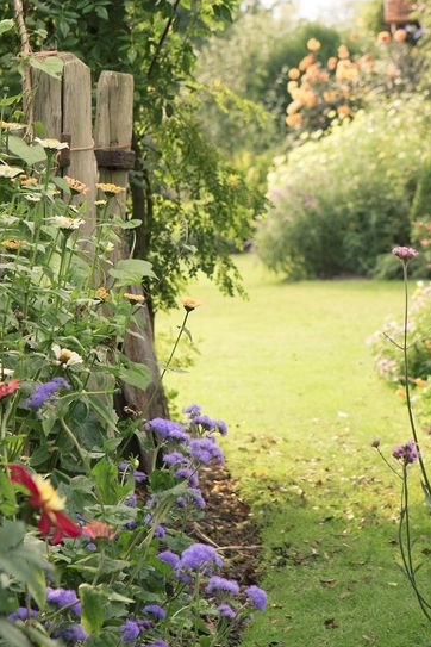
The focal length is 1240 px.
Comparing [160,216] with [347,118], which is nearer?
[160,216]

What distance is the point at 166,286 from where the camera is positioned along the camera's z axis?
5.26m

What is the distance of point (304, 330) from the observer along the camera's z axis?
8953mm

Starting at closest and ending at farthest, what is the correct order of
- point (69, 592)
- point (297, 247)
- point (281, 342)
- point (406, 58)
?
point (69, 592) → point (281, 342) → point (297, 247) → point (406, 58)

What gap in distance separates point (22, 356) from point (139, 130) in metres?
2.50

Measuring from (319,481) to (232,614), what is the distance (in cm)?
257

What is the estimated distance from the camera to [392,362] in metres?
7.08

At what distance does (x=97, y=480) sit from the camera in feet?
8.28

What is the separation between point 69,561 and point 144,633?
24cm

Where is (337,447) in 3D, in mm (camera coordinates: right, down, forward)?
(555, 559, 5677)

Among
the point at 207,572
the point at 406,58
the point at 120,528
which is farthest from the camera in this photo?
the point at 406,58

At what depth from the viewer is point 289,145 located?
16091 mm

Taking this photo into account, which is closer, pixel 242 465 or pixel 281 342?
pixel 242 465

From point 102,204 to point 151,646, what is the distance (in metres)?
1.70

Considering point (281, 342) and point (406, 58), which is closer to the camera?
point (281, 342)

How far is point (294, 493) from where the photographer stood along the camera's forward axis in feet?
16.6

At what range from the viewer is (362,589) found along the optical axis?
398 cm

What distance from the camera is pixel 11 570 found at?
5.26 feet

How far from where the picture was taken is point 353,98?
14515mm

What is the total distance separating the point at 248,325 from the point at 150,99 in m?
4.40

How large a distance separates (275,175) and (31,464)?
10.6 meters

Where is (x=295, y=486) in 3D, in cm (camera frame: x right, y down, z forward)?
(33, 66, 514)

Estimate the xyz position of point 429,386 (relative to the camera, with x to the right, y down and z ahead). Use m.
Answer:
(1.11, 0.33, 6.45)
